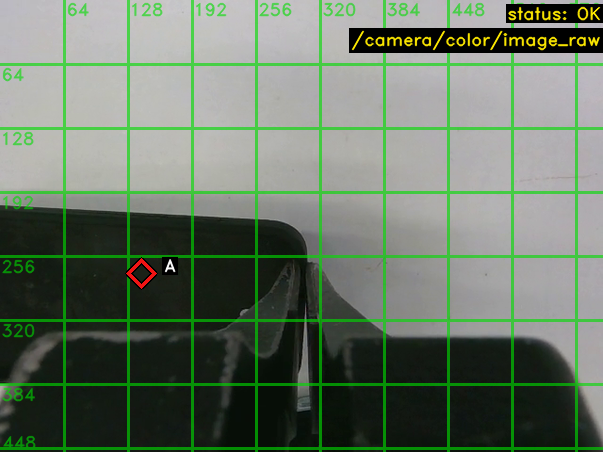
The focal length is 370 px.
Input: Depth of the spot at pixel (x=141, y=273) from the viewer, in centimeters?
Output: about 17.1 cm
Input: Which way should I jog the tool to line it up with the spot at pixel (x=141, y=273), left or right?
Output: left
